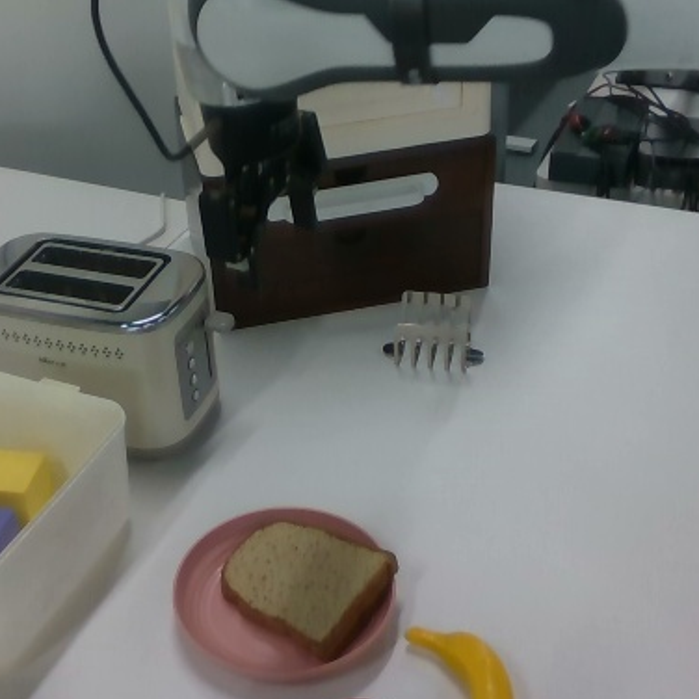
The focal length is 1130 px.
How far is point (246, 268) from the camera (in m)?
0.912
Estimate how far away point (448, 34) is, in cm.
62.9
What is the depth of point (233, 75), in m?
0.695
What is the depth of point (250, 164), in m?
0.875
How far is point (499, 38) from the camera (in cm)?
62.1
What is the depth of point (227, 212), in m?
0.862
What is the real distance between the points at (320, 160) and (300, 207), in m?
0.045
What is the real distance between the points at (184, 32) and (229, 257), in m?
0.177
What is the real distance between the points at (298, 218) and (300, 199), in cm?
2.2
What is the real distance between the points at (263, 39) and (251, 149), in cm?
19.5
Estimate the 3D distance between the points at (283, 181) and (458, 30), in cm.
31.1
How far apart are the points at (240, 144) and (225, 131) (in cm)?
1.5
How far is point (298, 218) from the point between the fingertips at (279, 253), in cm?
4.4
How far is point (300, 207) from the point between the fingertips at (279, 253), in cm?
4.7
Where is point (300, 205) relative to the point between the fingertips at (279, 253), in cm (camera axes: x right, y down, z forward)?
1.8, -4.2, 1.5
